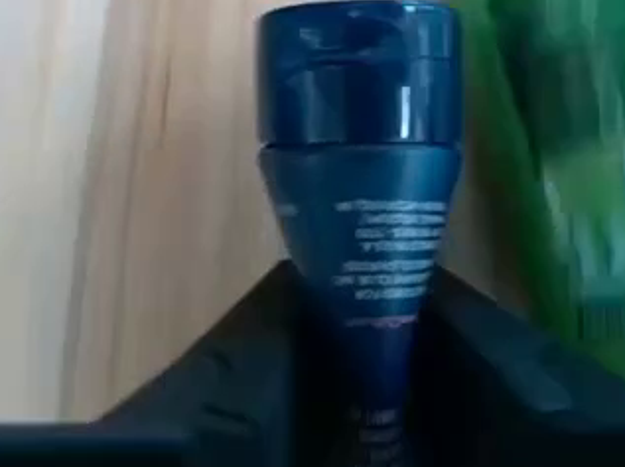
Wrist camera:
Question: Any idea how wide the cap @ (357,60) is? Reply in plain English.
Answer: My estimate is 17 mm.

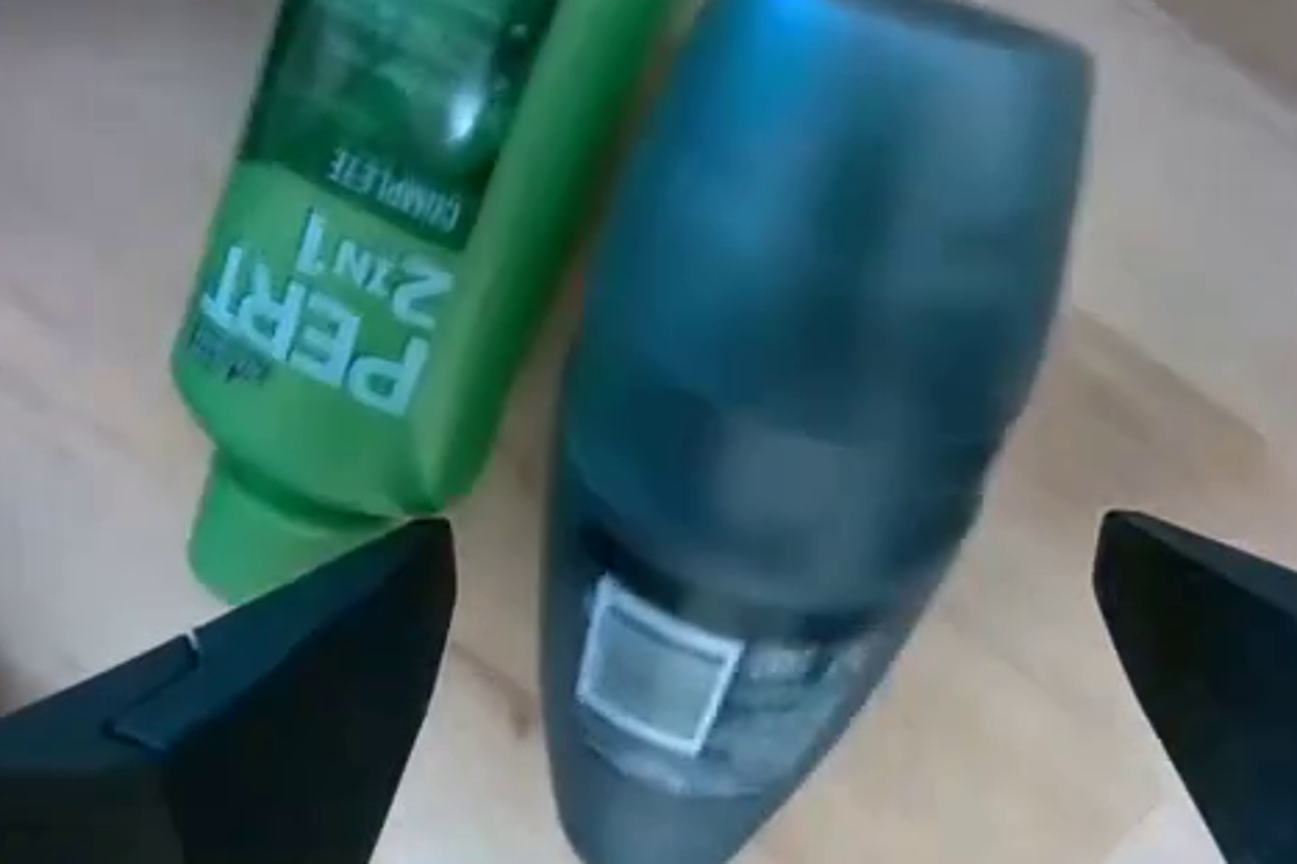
Question: Any idea how wide the barcode label @ (656,665) is? Reply in plain English.
Answer: My estimate is 16 mm.

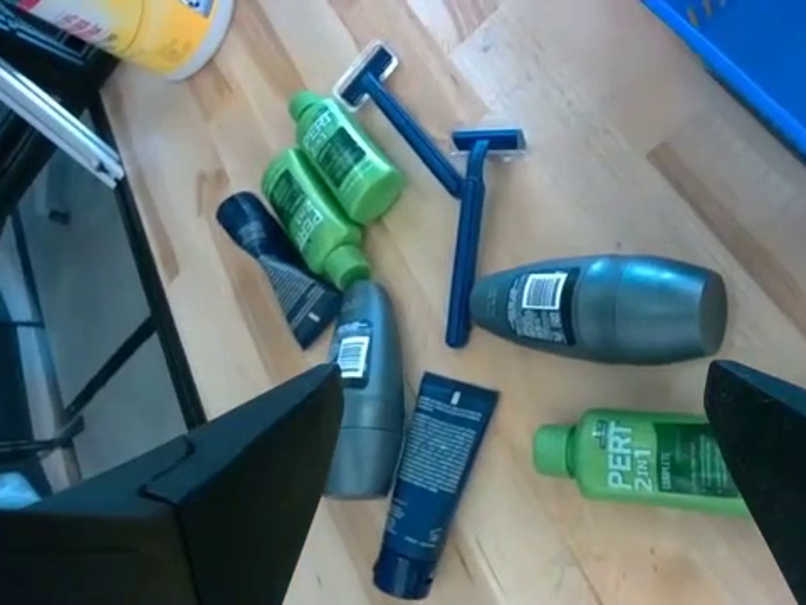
Question: Any idea how wide the grey bottle @ (610,310) is? Reply in plain English.
Answer: My estimate is 42 mm.

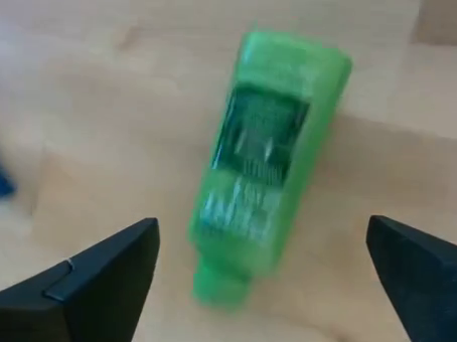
Question: Any idea how wide the green mini bottle @ (292,71) is? Reply in plain English.
Answer: My estimate is 33 mm.

